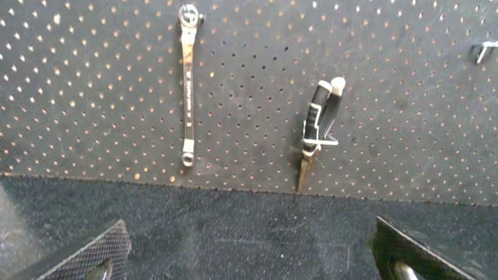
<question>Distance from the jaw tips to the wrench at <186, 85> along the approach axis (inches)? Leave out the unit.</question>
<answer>9.7</answer>
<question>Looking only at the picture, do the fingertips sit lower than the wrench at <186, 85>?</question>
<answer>yes</answer>
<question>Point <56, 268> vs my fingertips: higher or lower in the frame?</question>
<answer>lower</answer>
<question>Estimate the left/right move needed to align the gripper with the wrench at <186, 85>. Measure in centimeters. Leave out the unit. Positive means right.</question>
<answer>-8.1</answer>
